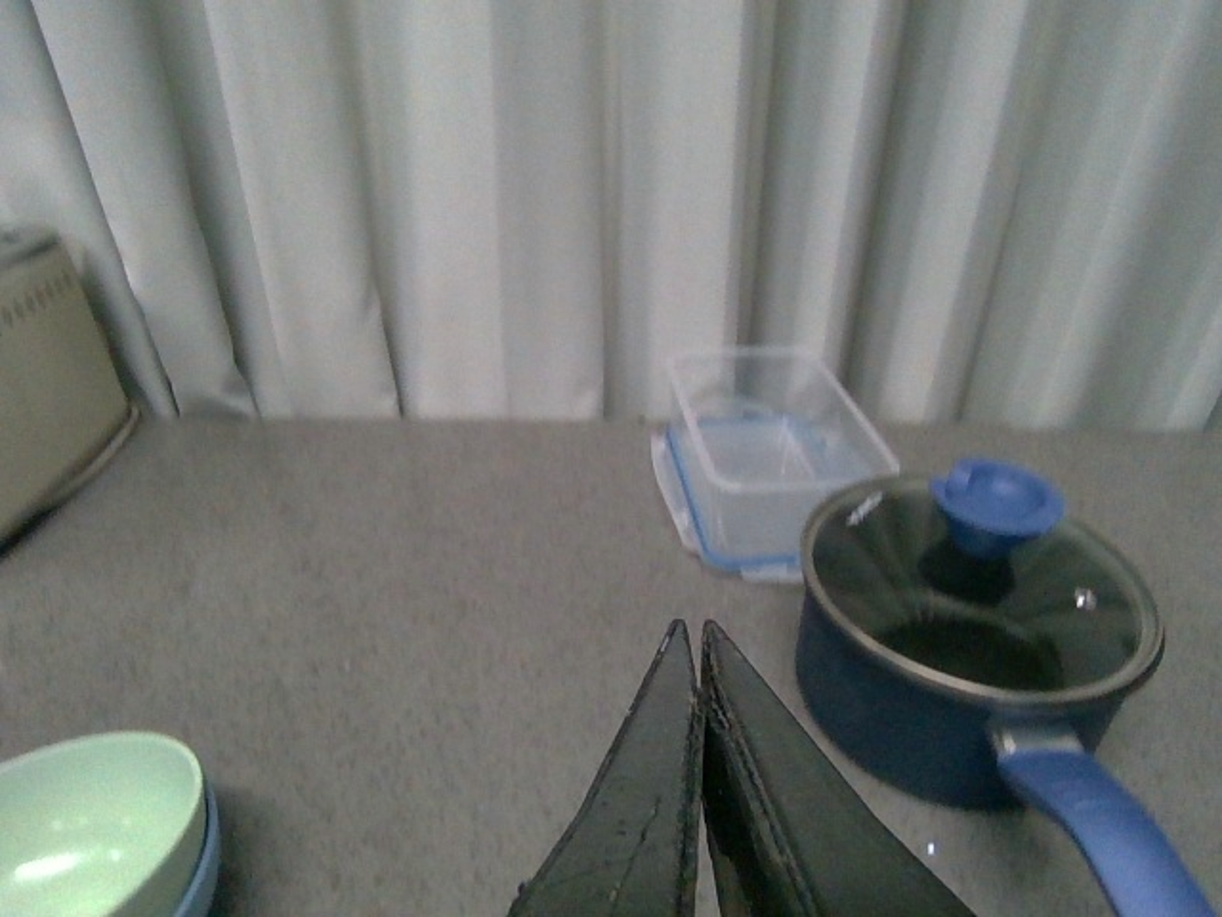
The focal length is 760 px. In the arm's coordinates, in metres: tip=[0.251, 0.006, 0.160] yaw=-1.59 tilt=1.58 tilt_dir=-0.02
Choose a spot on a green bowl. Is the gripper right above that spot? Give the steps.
Green bowl: at (100, 810)
Where the gripper would land: below the picture
Gap right in the picture ≈ -0.244 m
Gap up in the picture ≈ 0.139 m
Picture right, in the arm's axes = (cos(yaw), sin(yaw)) = (cos(-1.59), sin(-1.59)) = (-0.019, -1.000)
Picture up, in the arm's axes = (-sin(yaw), cos(yaw)) = (1.000, -0.019)
Move = gap right × picture right + gap up × picture up = -0.244 × (-0.019, -1.000) + 0.139 × (1.000, -0.019) = (0.144, 0.241) m
New position = tip + move = (0.251, 0.006) + (0.144, 0.241) = (0.395, 0.247) m
Length of the move = √(0.144² + 0.241²) = 0.281 m
Lined up (within 0.02 m)? 0.281 ≥ 0.02, so no
